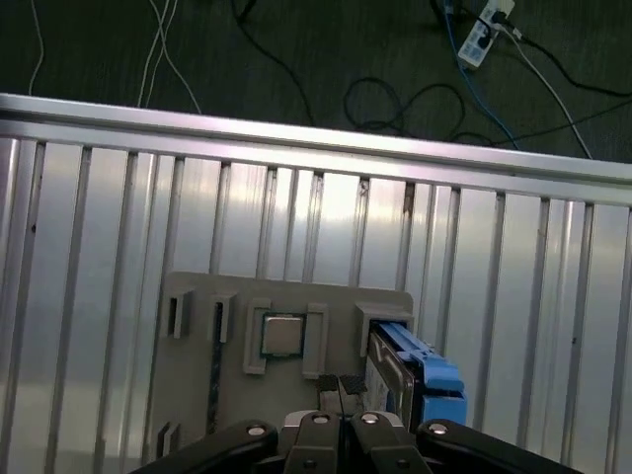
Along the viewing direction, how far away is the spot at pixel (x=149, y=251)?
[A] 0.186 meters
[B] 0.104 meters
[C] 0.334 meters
C
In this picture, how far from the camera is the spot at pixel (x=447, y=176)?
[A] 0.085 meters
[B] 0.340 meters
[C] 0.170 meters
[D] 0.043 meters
B
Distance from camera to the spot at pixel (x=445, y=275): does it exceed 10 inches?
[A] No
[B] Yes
B
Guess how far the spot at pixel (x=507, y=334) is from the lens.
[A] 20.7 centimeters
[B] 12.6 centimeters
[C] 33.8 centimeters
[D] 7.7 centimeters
C
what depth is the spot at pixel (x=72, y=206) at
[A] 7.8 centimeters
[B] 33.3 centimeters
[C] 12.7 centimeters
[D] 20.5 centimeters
B
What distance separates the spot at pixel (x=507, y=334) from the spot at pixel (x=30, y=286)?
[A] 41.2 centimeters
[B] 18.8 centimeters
A
